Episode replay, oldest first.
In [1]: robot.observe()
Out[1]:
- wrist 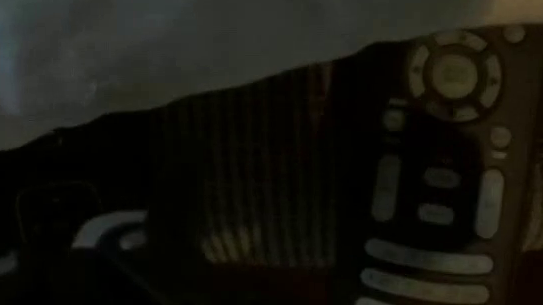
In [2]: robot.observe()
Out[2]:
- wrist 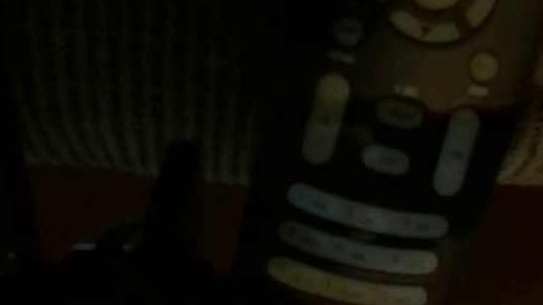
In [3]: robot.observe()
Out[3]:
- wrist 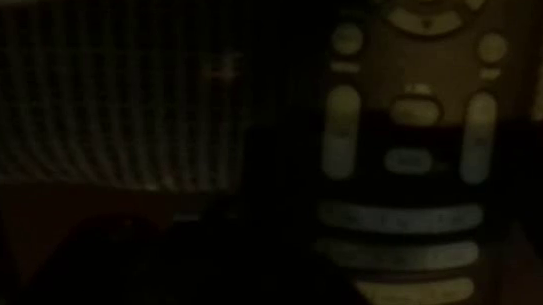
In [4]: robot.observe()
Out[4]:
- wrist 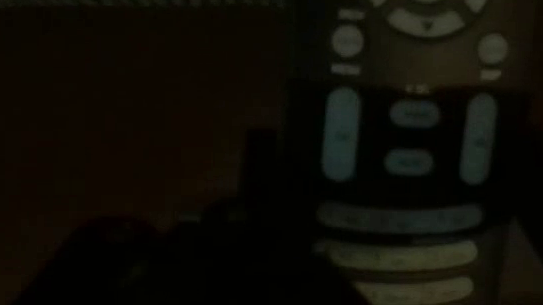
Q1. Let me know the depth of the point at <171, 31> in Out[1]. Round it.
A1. The point at <171, 31> in Out[1] sits about 14 cm away.

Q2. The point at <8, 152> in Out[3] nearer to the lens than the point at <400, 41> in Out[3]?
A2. No.

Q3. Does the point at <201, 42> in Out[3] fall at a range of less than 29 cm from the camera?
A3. Yes.

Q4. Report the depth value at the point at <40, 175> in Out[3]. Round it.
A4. About 20 cm from the camera.

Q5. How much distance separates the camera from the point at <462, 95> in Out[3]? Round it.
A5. The point at <462, 95> in Out[3] sits about 14 cm away.

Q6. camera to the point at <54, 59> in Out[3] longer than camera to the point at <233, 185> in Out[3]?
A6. No.

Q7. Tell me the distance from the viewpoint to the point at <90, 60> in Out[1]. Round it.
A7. It's about 14 cm away.

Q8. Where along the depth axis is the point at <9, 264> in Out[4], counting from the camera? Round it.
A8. Somewhere near 41 cm.

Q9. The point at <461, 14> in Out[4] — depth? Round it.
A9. Its depth is about 13 cm.

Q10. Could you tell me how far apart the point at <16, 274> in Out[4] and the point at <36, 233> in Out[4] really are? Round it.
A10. It comes to 3 cm.

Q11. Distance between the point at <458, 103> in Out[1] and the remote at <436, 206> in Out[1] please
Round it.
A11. I'd say 3 cm.

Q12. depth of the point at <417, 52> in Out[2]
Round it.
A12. I'd say 14 cm.

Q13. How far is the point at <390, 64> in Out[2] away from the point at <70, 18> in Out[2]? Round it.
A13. The distance is about 7 cm.

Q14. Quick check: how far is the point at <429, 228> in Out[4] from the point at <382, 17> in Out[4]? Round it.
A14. Around 4 cm.

